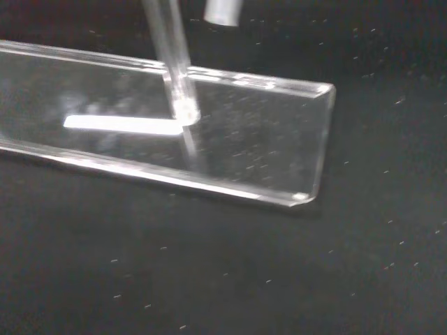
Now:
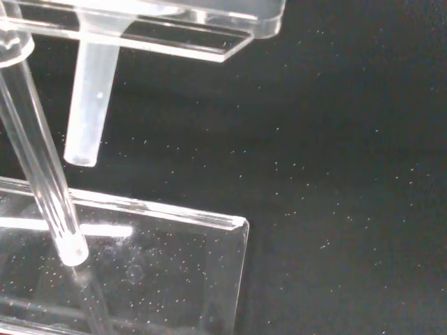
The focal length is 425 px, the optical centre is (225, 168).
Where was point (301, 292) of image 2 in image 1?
[378, 146]
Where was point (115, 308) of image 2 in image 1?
[222, 157]
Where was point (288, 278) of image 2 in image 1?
[368, 136]
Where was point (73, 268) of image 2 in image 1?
[187, 127]
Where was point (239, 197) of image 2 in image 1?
[325, 68]
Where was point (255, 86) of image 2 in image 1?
out of view
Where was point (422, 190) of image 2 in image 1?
out of view
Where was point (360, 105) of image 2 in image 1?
out of view
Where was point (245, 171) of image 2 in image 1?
[330, 44]
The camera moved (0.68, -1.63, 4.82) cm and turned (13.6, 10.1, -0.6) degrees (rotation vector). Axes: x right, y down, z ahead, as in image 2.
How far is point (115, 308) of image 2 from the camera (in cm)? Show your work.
Same point in image 1: (222, 157)
Lens distortion: small
With the camera's turn undone = (222, 157) rotated by (-13.6, -10.1, 0.6) degrees = (144, 260)
Shift in y = 260 − 308 = -48 px
Pixels from centre = 260 − 168 = 92 px
Depth = (focal length × move down − pixels from centre × move ahead) ÷ shift = (425 × (-1.63) − 92 × 4.82) ÷ (-48) = (-692.75 − 443.44) ÷ (-48) = -1136.19 ÷ (-48) = 23.7 cm
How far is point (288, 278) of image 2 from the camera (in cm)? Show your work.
Same point in image 1: (368, 136)
Lens distortion: small
With the camera's turn undone = (368, 136) rotated by (-13.6, -10.1, 0.6) degrees = (289, 238)
Shift in y = 238 − 278 = -40 px
Pixels from centre = 238 − 168 = 70 px
Depth = (focal length × move down − pixels from centre × move ahead) ÷ shift = (425 × (-1.63) − 70 × 4.82) ÷ (-40) = (-692.75 − 337.4) ÷ (-40) = -1030.15 ÷ (-40) = 25.8 cm
